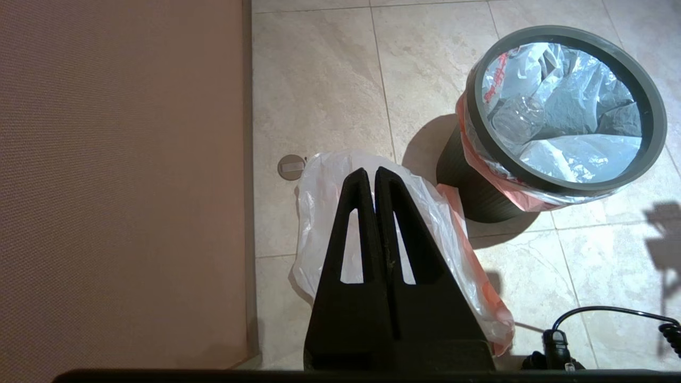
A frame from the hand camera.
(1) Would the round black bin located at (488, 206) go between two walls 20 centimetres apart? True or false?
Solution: false
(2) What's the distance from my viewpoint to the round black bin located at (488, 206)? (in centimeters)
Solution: 62.9 centimetres
